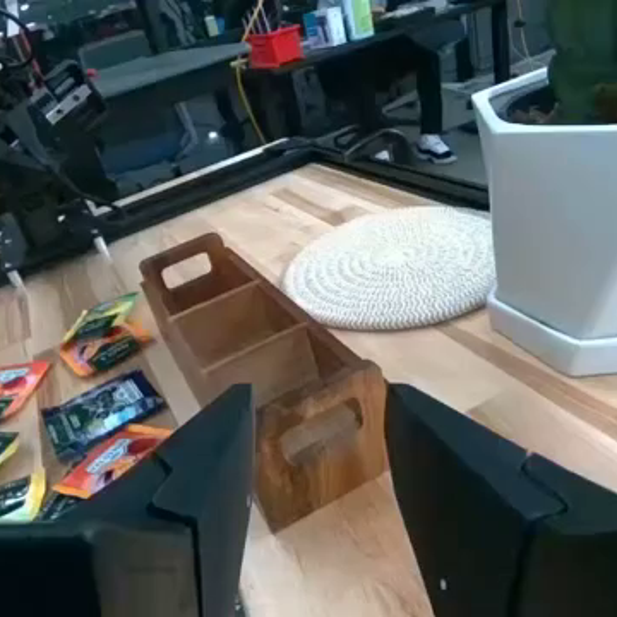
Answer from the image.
end effector tip to the orange packet at column 131, row 444 distance: 25.9 centimetres
the dark tea packet at column 122, row 401 along-axis offset from the fingertips: 24.2 centimetres
side offset from the gripper to the dark tea packet at column 122, row 401: left 11.8 centimetres
